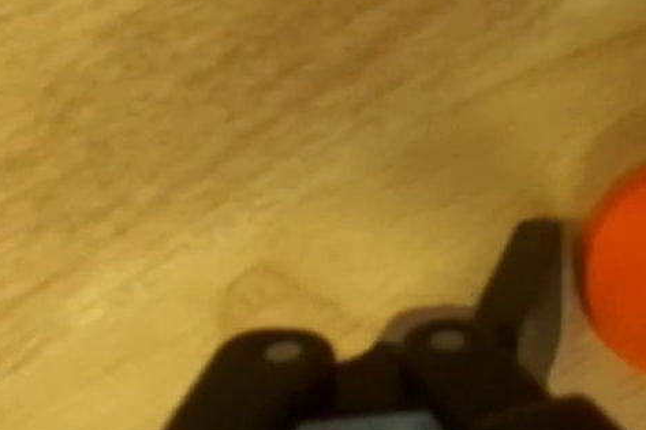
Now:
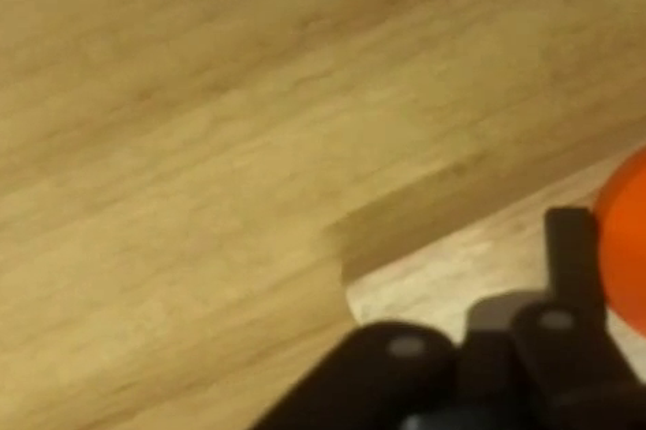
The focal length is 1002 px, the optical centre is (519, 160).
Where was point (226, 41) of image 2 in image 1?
out of view
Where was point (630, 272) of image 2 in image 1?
moved
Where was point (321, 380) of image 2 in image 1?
on the gripper
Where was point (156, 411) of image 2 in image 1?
out of view
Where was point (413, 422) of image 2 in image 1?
on the gripper
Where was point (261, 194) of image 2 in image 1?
out of view
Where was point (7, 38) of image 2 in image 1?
out of view
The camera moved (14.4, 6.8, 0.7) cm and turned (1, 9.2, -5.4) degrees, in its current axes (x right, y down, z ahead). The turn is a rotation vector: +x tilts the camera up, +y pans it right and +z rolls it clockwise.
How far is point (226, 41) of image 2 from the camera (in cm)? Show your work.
Match in image 1: out of view, so can't triangulate
Estimated depth ≈ 18.1 cm
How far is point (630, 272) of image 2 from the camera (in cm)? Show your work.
Match in image 1: it moved, so can't triangulate
Estimated depth ≈ 16.0 cm
